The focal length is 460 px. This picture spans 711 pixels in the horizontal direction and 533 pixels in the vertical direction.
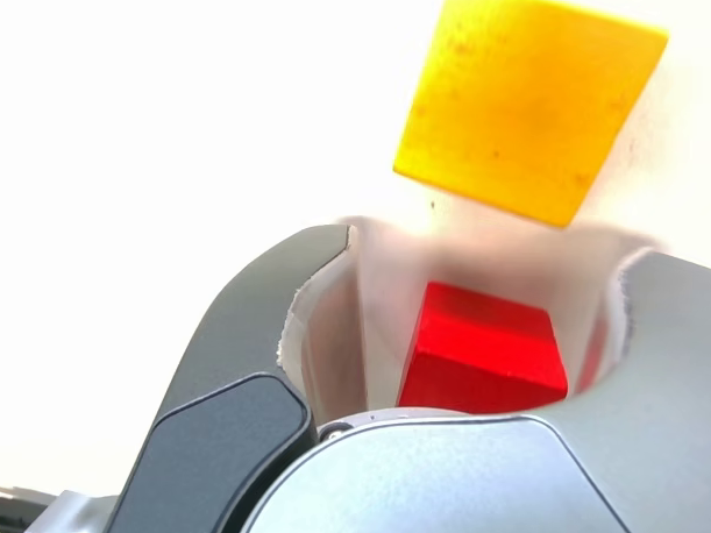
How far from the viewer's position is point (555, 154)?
90mm

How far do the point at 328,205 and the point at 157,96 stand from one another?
0.210 ft

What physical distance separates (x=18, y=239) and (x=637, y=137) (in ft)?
0.733

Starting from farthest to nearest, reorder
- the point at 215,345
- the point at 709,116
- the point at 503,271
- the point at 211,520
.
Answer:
the point at 503,271, the point at 709,116, the point at 215,345, the point at 211,520

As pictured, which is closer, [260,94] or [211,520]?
[211,520]

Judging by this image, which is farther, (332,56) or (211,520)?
(332,56)

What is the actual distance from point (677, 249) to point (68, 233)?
0.209m

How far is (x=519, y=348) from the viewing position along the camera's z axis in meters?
0.126

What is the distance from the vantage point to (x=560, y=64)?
0.274 feet

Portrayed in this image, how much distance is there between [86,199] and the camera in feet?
0.550

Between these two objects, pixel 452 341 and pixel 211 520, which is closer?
pixel 211 520

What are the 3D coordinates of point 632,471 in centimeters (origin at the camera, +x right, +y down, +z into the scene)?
(3.2, 2.4, 5.2)

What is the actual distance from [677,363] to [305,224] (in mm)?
110

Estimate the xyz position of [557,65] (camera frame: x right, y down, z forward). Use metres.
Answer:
(0.037, -0.037, 0.084)

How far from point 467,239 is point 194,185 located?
92 mm

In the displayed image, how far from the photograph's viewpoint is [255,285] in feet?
0.299

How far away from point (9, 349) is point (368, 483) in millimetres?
238

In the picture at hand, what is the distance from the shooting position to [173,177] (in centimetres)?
15.5

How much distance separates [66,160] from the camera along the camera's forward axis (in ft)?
0.532

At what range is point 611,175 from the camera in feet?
0.401

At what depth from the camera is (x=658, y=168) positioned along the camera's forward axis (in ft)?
0.395

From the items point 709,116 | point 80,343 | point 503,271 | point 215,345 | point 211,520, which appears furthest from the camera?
point 80,343

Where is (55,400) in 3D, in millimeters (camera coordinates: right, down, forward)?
(-155, 70, 231)
